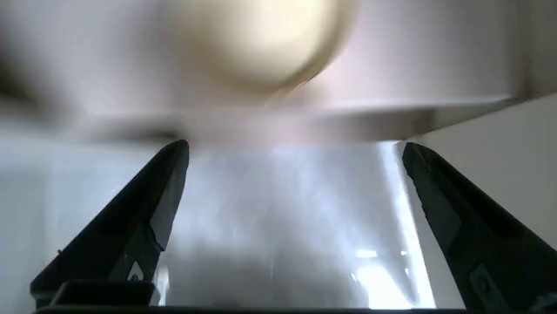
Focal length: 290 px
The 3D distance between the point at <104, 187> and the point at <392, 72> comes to 73.5 centimetres.
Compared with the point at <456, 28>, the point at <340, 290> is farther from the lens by 40.3 centimetres.
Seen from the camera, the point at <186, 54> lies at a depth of 27.3 centimetres.
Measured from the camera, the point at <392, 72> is 25.9 centimetres away.
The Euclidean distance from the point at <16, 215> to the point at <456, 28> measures 87.1 centimetres.
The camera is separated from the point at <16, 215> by 63.4 centimetres.
